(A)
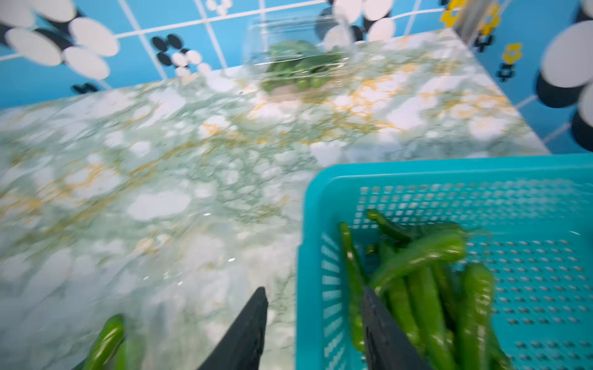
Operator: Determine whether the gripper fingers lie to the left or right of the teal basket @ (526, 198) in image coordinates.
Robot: left
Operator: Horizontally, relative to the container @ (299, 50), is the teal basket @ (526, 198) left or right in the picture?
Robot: right
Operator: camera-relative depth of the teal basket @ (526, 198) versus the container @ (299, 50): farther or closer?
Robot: closer
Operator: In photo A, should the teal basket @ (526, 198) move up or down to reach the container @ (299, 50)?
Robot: up
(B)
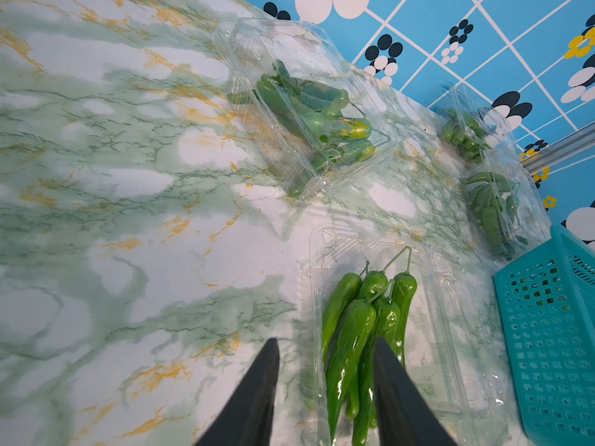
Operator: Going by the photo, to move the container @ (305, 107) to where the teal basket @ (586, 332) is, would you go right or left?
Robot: right
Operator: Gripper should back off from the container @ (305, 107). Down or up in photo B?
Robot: down
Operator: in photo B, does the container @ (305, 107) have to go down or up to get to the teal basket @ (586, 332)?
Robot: down
